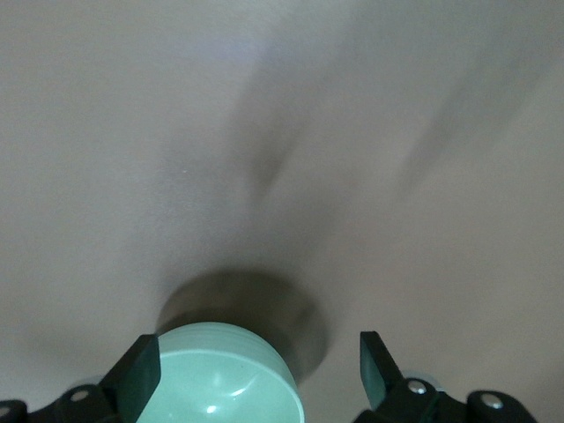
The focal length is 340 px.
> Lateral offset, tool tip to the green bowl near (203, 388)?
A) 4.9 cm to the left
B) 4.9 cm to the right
A) 4.9 cm to the left
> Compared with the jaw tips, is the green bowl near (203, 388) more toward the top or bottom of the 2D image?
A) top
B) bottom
B) bottom
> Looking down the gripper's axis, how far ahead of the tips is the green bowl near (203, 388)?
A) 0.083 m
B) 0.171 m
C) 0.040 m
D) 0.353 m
A) 0.083 m
